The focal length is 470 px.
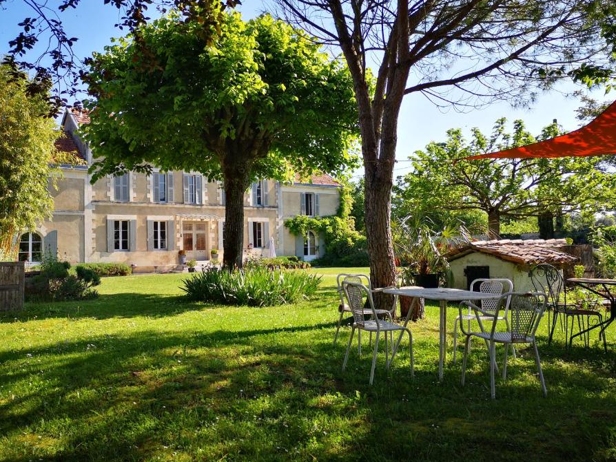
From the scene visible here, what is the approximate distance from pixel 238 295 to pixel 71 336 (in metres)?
3.60

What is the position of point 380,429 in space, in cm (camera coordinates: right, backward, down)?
(48, -314, 132)

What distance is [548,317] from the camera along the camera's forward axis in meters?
7.89

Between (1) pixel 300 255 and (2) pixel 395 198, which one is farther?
(1) pixel 300 255

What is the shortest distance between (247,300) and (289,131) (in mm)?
4220

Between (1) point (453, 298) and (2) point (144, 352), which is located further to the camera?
(2) point (144, 352)

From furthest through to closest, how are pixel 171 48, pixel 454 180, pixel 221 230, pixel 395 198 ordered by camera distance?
pixel 221 230 → pixel 395 198 → pixel 454 180 → pixel 171 48

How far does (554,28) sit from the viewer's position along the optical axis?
21.0 ft

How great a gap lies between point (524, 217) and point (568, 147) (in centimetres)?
1211

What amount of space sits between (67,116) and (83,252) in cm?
727

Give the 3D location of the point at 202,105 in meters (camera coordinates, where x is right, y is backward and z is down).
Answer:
(-2.02, -9.07, -2.43)

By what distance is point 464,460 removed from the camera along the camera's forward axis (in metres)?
2.67

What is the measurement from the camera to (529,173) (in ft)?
49.1

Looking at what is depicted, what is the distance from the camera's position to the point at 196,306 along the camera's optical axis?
31.2ft

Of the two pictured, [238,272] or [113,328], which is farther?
[238,272]

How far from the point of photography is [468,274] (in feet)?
33.2

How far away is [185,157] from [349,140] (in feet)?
14.3

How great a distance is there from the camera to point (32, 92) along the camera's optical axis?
423 centimetres

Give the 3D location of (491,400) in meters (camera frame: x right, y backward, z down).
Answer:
(1.45, -3.72, 1.34)

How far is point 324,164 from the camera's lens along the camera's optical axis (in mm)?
12117

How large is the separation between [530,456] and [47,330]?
6.66 metres

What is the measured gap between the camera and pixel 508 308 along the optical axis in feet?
14.6

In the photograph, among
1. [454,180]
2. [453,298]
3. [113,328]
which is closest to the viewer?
[453,298]
